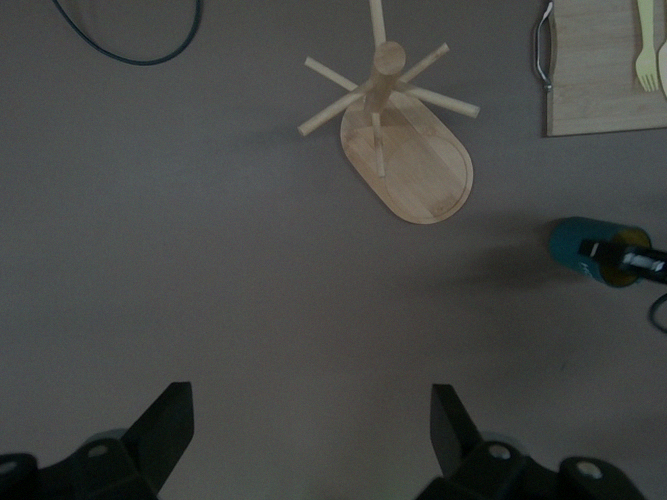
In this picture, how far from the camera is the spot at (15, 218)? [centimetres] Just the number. 62.8
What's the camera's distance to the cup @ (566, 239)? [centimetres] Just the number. 54.1
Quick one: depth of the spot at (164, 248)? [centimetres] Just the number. 62.9
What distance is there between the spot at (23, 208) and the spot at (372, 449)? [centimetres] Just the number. 68.1
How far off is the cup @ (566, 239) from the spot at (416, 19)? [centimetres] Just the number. 36.7
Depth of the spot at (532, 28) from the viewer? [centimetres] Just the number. 55.7
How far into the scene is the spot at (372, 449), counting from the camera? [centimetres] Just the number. 67.7
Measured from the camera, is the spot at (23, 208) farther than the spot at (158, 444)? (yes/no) Yes.
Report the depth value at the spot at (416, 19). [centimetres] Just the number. 56.1
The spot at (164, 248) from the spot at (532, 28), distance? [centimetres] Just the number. 62.6
